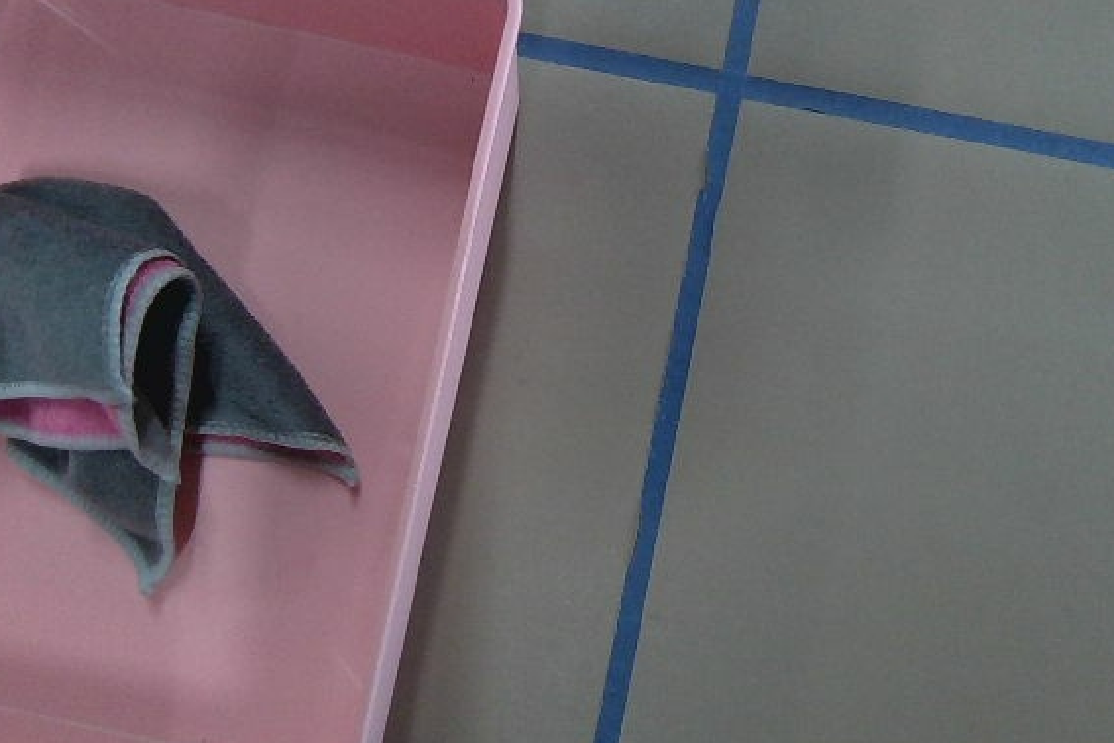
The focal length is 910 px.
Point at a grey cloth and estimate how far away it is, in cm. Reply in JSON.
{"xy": [65, 276], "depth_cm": 31.1}
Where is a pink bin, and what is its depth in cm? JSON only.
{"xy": [492, 148], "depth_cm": 28.4}
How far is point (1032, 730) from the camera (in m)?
0.387
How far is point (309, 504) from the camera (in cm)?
38.3
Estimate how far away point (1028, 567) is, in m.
0.387
